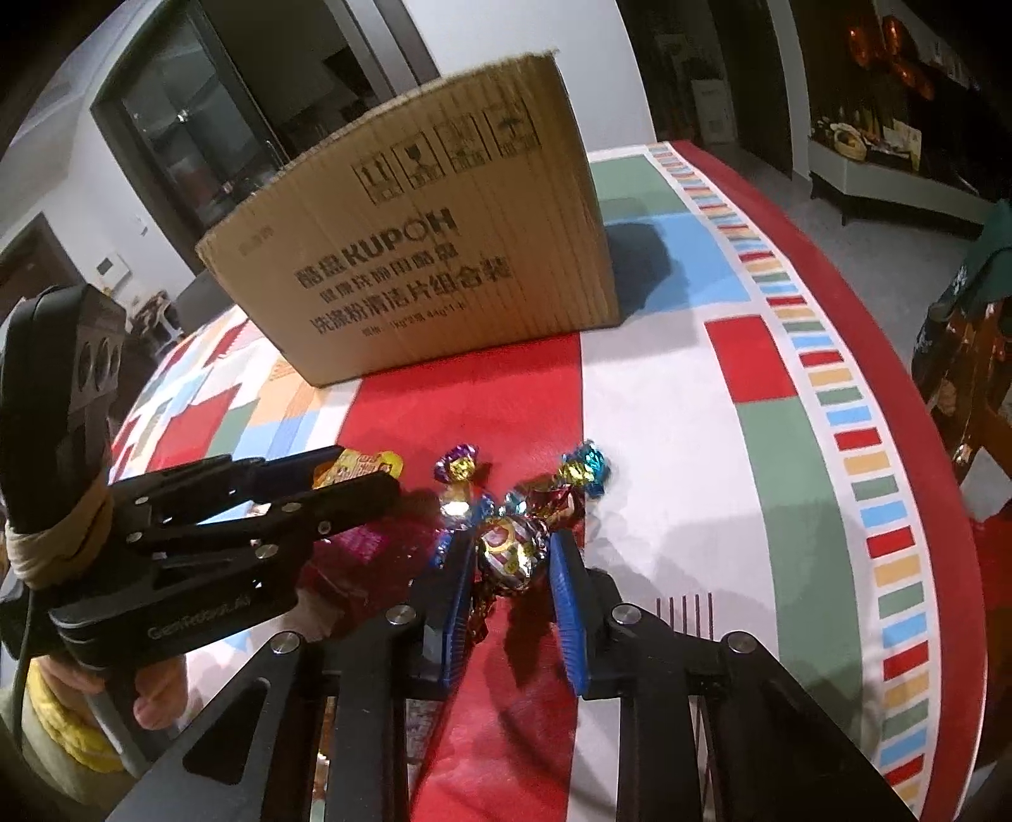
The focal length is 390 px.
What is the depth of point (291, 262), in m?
0.180
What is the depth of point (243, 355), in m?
0.425
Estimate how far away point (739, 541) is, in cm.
12.4
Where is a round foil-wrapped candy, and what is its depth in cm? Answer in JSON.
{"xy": [511, 543], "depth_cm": 11.8}
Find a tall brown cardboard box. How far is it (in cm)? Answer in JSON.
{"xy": [437, 226], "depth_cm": 16.3}
